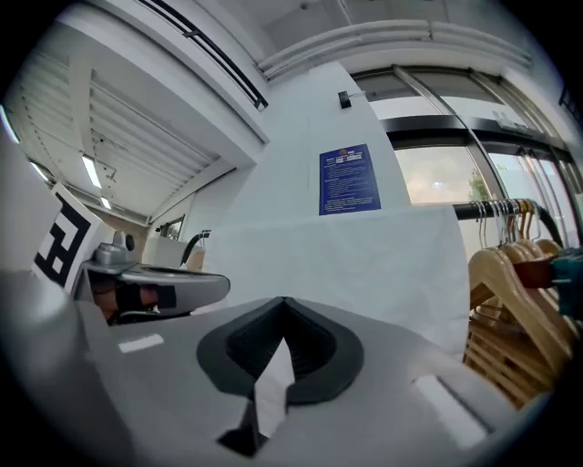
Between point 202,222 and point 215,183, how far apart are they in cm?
49.8

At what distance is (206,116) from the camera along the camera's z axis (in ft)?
2.348

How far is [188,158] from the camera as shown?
4.604 ft

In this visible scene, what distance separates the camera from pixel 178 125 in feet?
2.410

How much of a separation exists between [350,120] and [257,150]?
32.95 inches

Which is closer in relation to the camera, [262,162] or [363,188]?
[363,188]

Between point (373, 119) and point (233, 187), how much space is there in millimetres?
1273

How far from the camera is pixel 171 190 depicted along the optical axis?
2120mm

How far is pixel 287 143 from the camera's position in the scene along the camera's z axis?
1035 millimetres

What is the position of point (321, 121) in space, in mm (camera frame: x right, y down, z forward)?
(242, -864, 913)

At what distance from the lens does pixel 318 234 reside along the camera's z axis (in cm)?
21.3

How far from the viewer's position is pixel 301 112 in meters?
1.102

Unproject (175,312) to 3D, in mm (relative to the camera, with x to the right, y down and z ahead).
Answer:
(-92, 66, 81)

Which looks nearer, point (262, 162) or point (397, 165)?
point (397, 165)

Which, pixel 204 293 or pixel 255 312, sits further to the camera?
pixel 204 293

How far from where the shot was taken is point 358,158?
670mm

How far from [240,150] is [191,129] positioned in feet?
1.456
